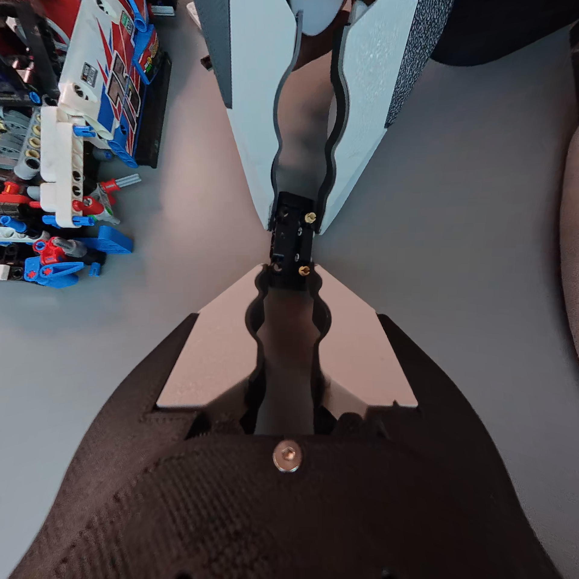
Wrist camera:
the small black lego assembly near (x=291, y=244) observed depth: 5.7 inches
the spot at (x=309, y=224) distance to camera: 5.8 inches
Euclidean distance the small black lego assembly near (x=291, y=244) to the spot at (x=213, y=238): 2.1 inches
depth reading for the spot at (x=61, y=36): 5.2 inches
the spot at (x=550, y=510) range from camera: 5.0 inches
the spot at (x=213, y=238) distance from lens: 6.3 inches
